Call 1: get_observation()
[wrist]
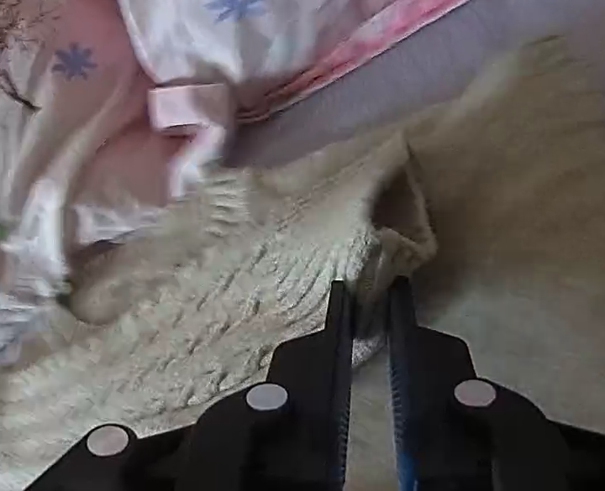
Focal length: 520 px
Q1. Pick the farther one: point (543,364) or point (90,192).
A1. point (90,192)

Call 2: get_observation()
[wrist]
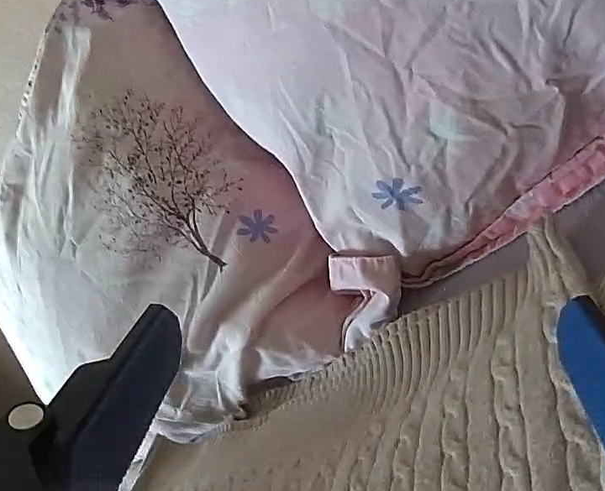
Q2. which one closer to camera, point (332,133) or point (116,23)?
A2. point (332,133)

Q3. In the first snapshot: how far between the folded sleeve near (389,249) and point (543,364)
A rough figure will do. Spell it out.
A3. two inches

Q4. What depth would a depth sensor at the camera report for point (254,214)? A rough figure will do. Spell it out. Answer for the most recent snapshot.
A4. fourteen inches

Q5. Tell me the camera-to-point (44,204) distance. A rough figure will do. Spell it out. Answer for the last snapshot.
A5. sixteen inches

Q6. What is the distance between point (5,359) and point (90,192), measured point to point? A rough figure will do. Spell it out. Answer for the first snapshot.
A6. nine inches

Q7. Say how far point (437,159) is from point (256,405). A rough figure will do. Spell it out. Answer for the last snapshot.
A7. eleven inches

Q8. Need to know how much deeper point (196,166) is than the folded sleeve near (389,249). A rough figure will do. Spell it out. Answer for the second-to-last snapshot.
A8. six inches

